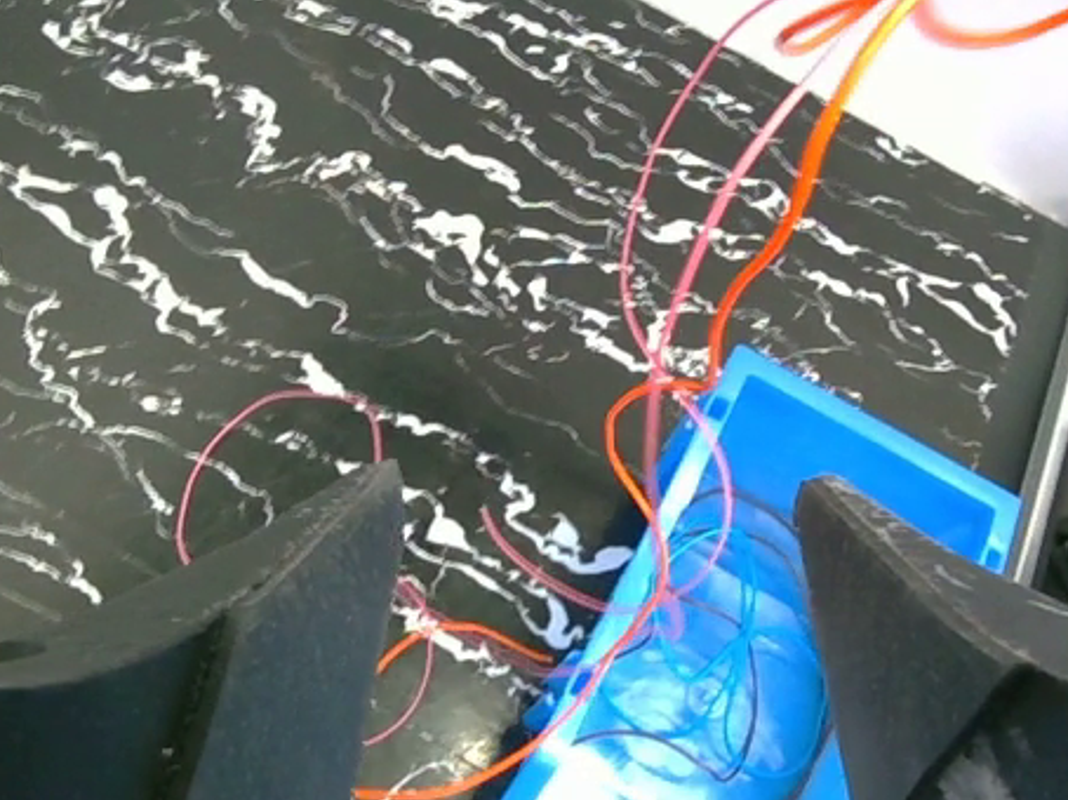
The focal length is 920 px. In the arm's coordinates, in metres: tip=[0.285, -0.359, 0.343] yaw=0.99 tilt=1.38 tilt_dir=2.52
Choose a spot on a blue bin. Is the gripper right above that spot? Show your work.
Blue bin: at (622, 789)
Going straight down, the gripper lands at: (460, 749)
Offset right in the picture ≈ 0.077 m
Offset up in the picture ≈ -0.015 m
Picture right, in the arm's axes = (cos(yaw), sin(yaw)) = (cos(0.99), sin(0.99)) = (0.549, 0.836)
Picture up, in the arm's axes = (-sin(yaw), cos(yaw)) = (-0.836, 0.549)
Move = offset right × picture right + offset up × picture up = 0.077 × (0.549, 0.836) + (-0.015) × (-0.836, 0.549) = (0.055, 0.056) m
Goal = tip + move = (0.285, -0.359) + (0.055, 0.056) = (0.340, -0.303) m
Distance to move = √(0.055² + 0.056²) = 0.078 m
Lined up (within 0.02 m)? 0.078 ≥ 0.02, so no
